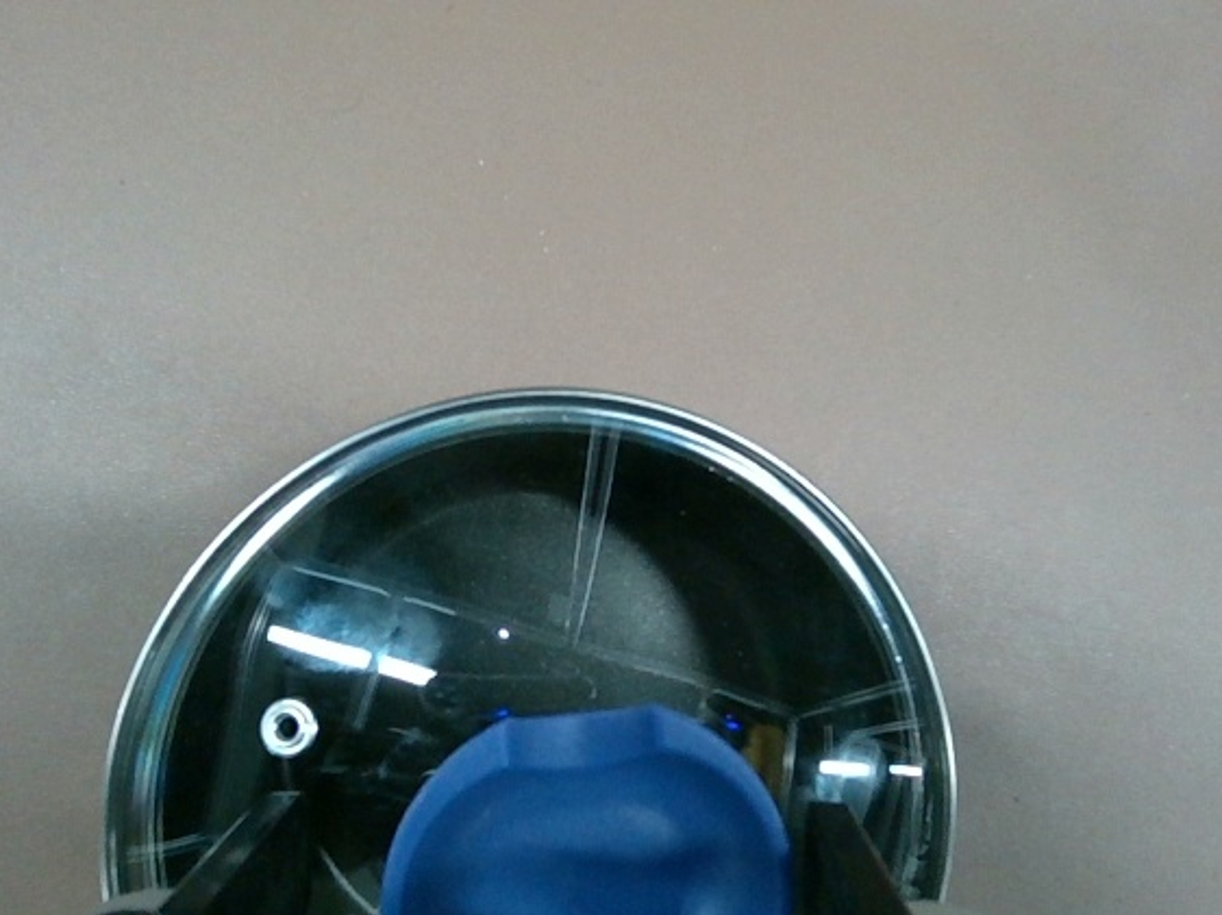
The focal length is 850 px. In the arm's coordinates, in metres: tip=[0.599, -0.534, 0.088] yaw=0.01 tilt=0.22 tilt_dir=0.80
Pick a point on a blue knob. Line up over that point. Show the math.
Blue knob: pixel (588, 870)
Where the gripper would land: (558, 849)
Gap right in the image: about 0.001 m
Gap up in the image: about 0.008 m (as if seen from straight overhead; perspective puts the point's pixel below the landing spot)
Image right, in the arm's axes = (cos(yaw), sin(yaw)) = (cos(0.01), sin(0.01)) = (1.000, 0.010)
Image up, in the arm's axes = (-sin(yaw), cos(yaw)) = (-0.010, 1.000)
Move = gap right * image right + gap up * image up = 0.001 * (1.000, 0.010) + 0.008 * (-0.010, 1.000) = (0.001, 0.008) m
New position = tip + move = (0.599, -0.534) + (0.001, 0.008) = (0.600, -0.526) m
Length of the move = sqrt(0.001^2 + 0.008^2) = 0.008 m
Lined up before the move (within 0.02 m)? 0.008 < 0.02, so yes
